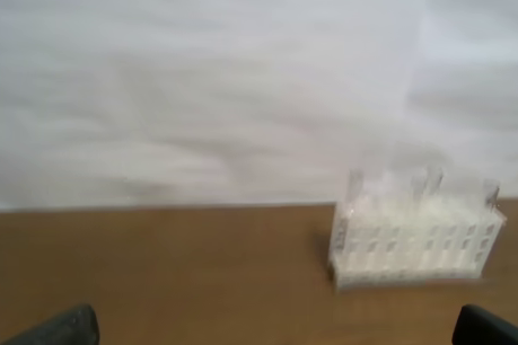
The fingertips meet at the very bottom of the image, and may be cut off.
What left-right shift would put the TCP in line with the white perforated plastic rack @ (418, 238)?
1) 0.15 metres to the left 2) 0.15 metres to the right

2)

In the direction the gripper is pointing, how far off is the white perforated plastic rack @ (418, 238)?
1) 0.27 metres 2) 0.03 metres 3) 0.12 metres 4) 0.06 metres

1)

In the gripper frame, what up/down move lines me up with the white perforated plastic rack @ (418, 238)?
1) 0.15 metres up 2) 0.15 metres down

2)

